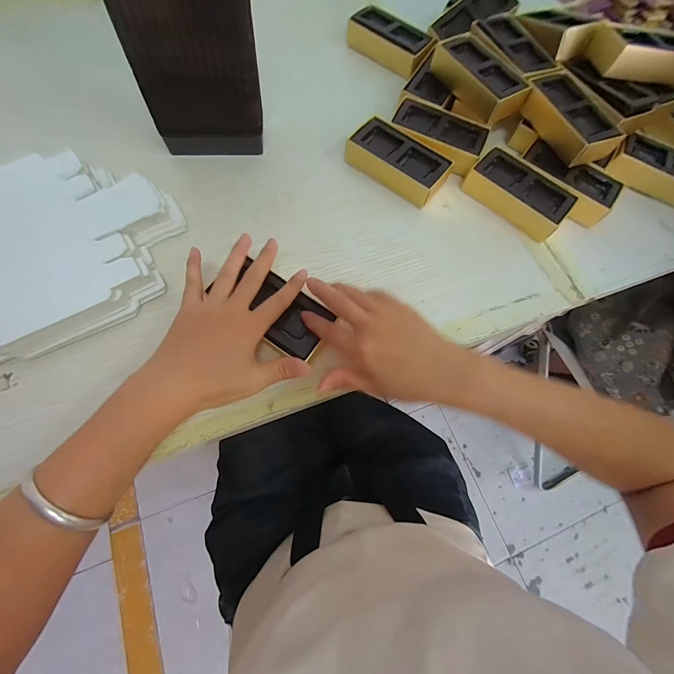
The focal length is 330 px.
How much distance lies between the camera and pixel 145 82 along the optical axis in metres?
0.31

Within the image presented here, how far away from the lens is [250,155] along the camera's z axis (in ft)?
1.31

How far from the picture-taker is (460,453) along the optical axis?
991mm

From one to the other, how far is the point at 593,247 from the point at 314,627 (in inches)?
18.31

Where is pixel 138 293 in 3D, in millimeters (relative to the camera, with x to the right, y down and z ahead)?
(-188, -42, 310)

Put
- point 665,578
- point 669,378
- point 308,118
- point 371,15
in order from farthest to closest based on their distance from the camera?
point 669,378
point 371,15
point 308,118
point 665,578

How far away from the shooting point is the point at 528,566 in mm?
898

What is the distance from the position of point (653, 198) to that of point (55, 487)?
0.65m

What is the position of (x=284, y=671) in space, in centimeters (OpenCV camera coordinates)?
(-3.2, 20.4, 19.9)

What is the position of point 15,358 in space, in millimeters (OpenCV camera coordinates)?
(-284, 19, 289)

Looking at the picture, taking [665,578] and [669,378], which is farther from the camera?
[669,378]

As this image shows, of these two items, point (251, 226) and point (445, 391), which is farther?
point (251, 226)

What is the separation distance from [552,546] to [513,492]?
0.16 meters

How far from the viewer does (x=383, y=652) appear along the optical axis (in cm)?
20.2

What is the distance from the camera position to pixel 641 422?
24.9 centimetres

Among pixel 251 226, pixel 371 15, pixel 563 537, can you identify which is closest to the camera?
pixel 251 226

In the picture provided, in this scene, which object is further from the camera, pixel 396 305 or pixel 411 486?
pixel 411 486

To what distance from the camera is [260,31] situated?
1.962ft

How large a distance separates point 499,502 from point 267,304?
99.7 centimetres

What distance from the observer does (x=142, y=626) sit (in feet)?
2.62

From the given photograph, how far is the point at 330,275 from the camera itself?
347 mm

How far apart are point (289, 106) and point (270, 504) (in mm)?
500

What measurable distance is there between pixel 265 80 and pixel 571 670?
662mm
